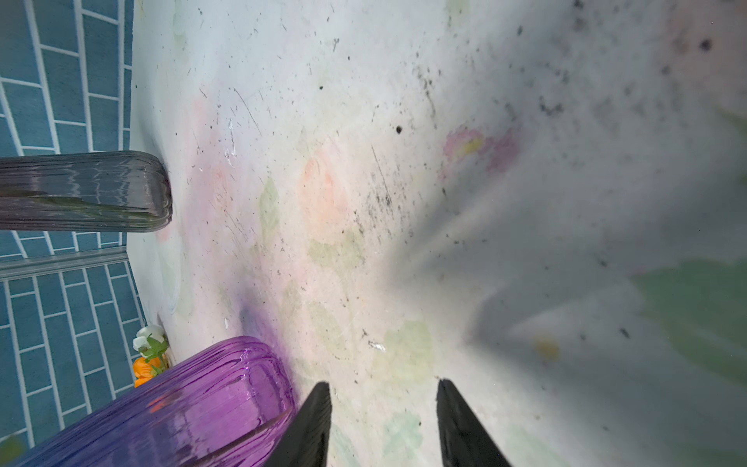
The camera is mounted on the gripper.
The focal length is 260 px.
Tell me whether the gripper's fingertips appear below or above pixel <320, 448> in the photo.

Above.

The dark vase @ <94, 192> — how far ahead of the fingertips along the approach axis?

~25.2 cm.

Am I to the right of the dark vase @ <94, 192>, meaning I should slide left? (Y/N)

Y.

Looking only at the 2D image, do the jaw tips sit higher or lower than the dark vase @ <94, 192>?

Lower.

